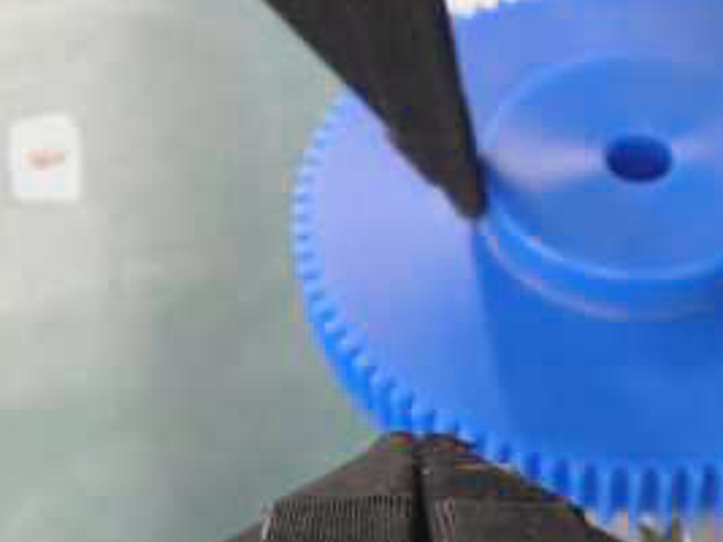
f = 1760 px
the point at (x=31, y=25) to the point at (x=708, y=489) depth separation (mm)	259
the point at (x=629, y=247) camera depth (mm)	255
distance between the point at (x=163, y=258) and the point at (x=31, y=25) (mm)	102
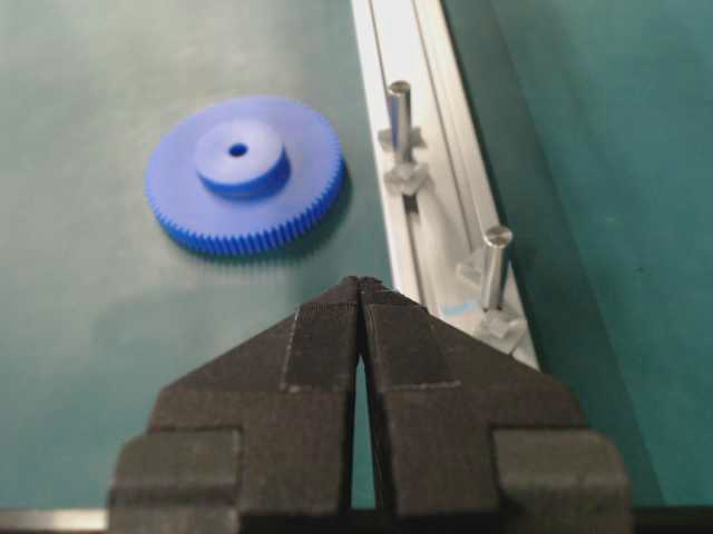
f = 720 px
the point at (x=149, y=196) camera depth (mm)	430
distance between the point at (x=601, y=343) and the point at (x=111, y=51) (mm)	413
